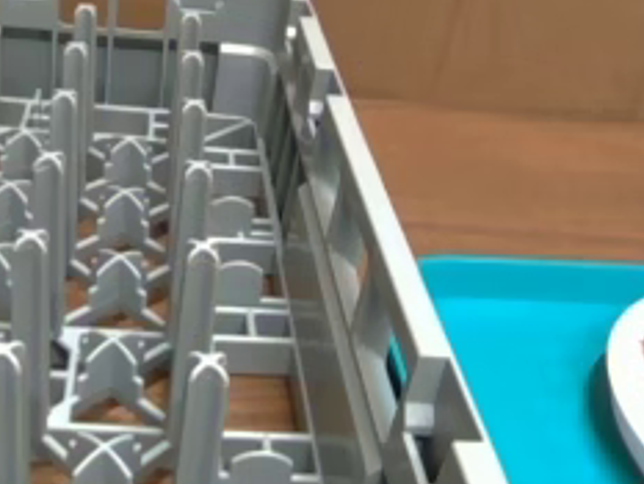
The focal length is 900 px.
<question>I want to know how far point column 609, row 186 is from the camera.
A) 200.9 cm
B) 56.6 cm
C) 30.0 cm
D) 106.6 cm</question>
<answer>B) 56.6 cm</answer>
<question>I want to know how far point column 272, row 369 is from the camera.
A) 36.4 cm
B) 60.2 cm
C) 22.0 cm
D) 99.6 cm</question>
<answer>A) 36.4 cm</answer>
<question>I want to know how far point column 567, row 405 is from the camera.
A) 18.4 cm
B) 38.4 cm</question>
<answer>B) 38.4 cm</answer>
<question>I want to know how far point column 283, row 136 is from the camera.
A) 30.3 cm
B) 66.1 cm
C) 44.7 cm</question>
<answer>C) 44.7 cm</answer>
<question>I want to know how far point column 355, row 156 is from the camera.
A) 15.7 cm
B) 135.8 cm
C) 32.2 cm
D) 66.1 cm</question>
<answer>C) 32.2 cm</answer>
<question>I want to know how far point column 501, row 228 is from the camera.
A) 83.8 cm
B) 50.1 cm</question>
<answer>B) 50.1 cm</answer>
